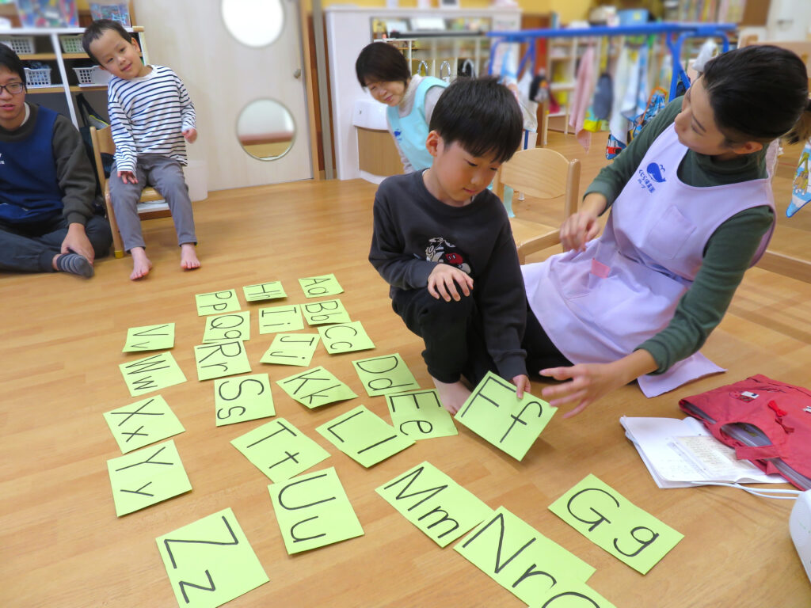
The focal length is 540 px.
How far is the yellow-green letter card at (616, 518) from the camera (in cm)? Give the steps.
Edge pixels: (567, 491), (665, 555)
Real span ≈ 18.1 cm
Span in pixels = √((665 − 567)² + (555 − 491)²) = 117 px
Depth = focal length × real span / span in pixels = 540 × 18.1 / 117 = 83.5 cm
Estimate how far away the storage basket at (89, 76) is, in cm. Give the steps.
Edge pixels: (76, 77), (109, 75)
Real span ≈ 13.1 cm
Span in pixels = √((109 − 76)² + (77 − 75)²) = 33 px
Depth = focal length × real span / span in pixels = 540 × 13.1 / 33 = 214.4 cm
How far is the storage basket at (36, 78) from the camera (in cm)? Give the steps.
Edge pixels: (25, 77), (51, 77)
Real span ≈ 9.8 cm
Span in pixels = 51 − 25 = 26 px
Depth = focal length × real span / span in pixels = 540 × 9.8 / 26 = 203.5 cm
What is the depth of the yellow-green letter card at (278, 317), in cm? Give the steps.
Edge pixels: (258, 322), (303, 318)
Real span ≈ 12.2 cm
Span in pixels = √((303 − 258)² + (322 − 318)²) = 45 px
Depth = focal length × real span / span in pixels = 540 × 12.2 / 45 = 146.4 cm
